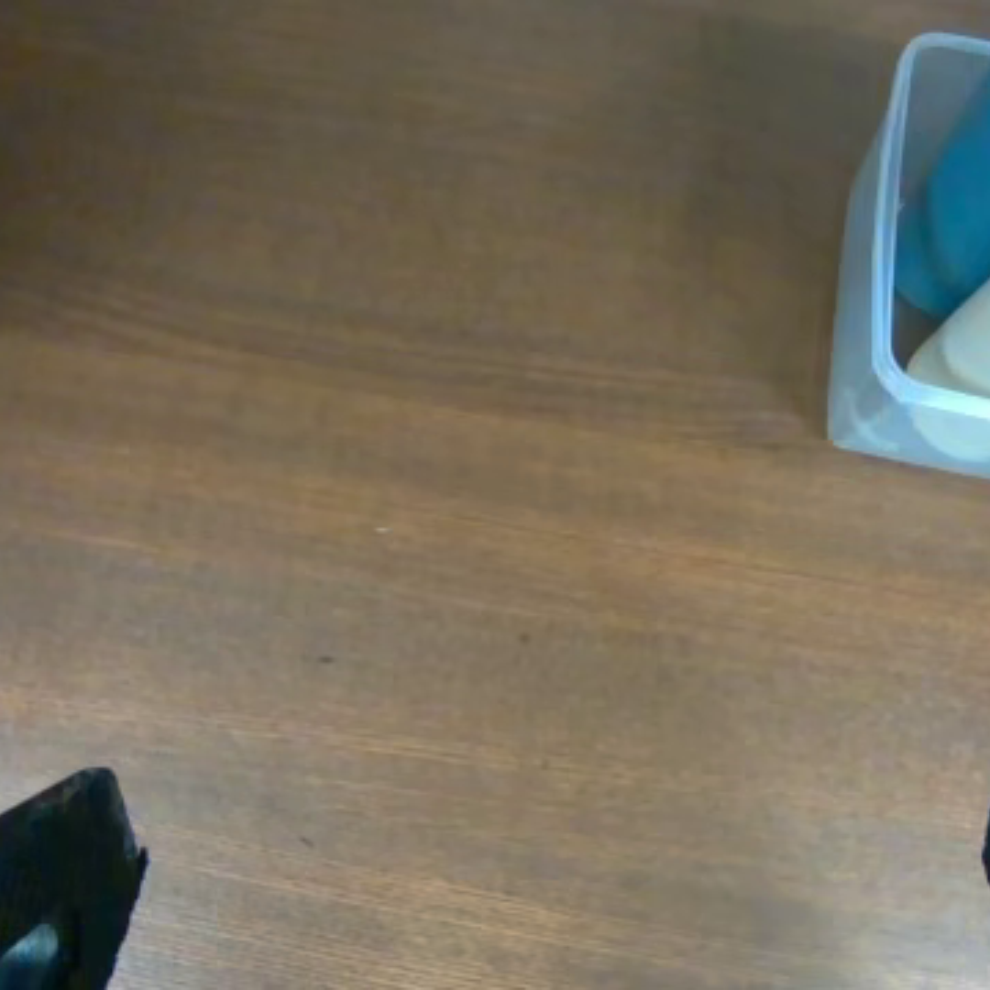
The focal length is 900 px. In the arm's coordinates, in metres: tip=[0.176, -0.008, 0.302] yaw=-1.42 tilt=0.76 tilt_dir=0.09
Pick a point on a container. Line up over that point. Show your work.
Container: at (895, 416)
Spot straight below the gripper: (520, 784)
Error right in the image ≈ 0.158 m
Error up in the image ≈ 0.156 m
Image right, in the arm's axes = (cos(yaw), sin(yaw)) = (cos(-1.42), sin(-1.42)) = (0.150, -0.989)
Image up, in the arm's axes = (-sin(yaw), cos(yaw)) = (0.989, 0.150)
Move = error right * image right + error up * image up = 0.158 * (0.150, -0.989) + 0.156 * (0.989, 0.150) = (0.178, -0.133) m
New position = tip + move = (0.176, -0.008) + (0.178, -0.133) = (0.354, -0.141) m
Distance to move = sqrt(0.178^2 + (-0.133)^2) = 0.222 m
Lined up already (within 0.02 m)? 0.222 >= 0.02, so no
